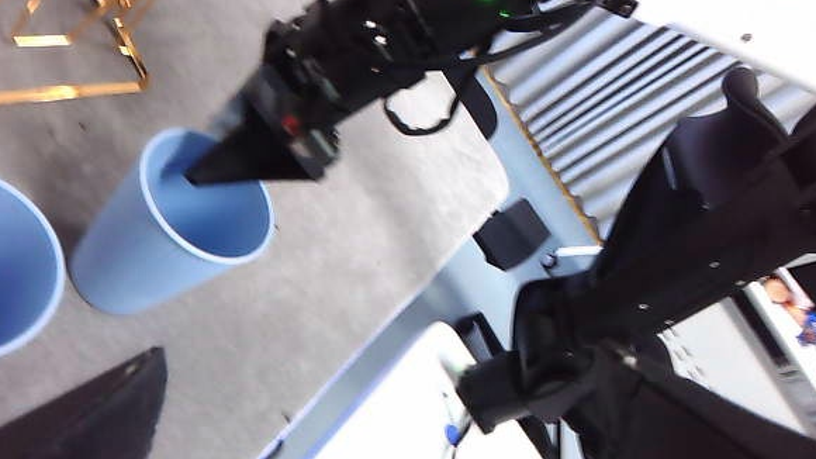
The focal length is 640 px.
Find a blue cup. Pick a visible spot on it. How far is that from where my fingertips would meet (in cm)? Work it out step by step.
Where the fingertips would meet: at (381, 365), depth ≈ 13.3 cm
Blue cup: at (166, 234), depth ≈ 32.1 cm
Ahead = object depth - fingertip depth = 32.1 - 13.3 = 18.8 cm
Right of the fingertips ≈ -10.8 cm
Down from the fingertips ≈ -2.8 cm
Total distance = √(ahead² + right² + down²) = √(18.8² + (-10.8)² + (-2.8)²) = 21.9 cm
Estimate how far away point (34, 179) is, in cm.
40.0
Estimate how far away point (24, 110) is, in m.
0.42
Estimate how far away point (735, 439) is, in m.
0.09
